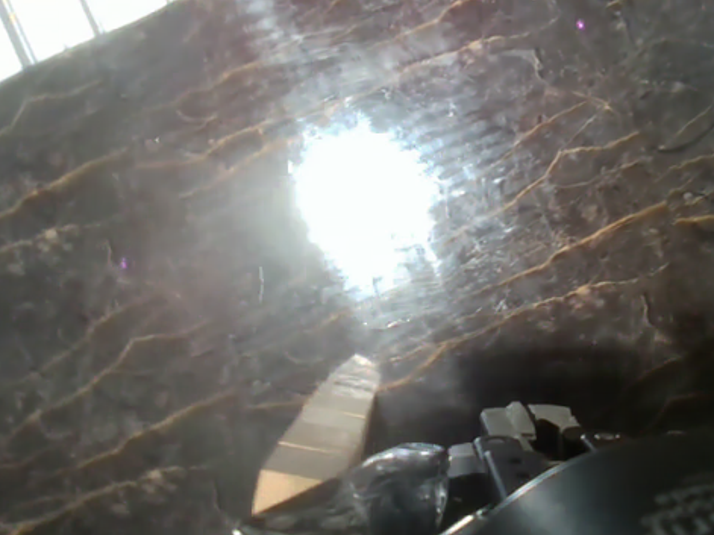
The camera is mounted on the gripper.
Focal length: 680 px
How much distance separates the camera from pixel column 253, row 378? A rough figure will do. The depth of pixel column 253, row 378 is 39 centimetres.
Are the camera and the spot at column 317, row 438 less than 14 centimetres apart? no
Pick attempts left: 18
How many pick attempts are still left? 18 pick attempts
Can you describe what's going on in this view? The camera looks over a dark, marbled surface crossed by wavy veins, with a very bright glare near the middle. Part of a gripper shows along the bottom edge, and a bright area with a few bars fills the upper left corner. Nothing is being held, and the surface looks clear.
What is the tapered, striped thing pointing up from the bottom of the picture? It looks like a finger of the gripper that the camera is mounted on.
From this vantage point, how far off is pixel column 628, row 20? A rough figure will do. From the viewpoint of this photo, pixel column 628, row 20 is 37 centimetres away.
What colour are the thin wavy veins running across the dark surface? Golden brown
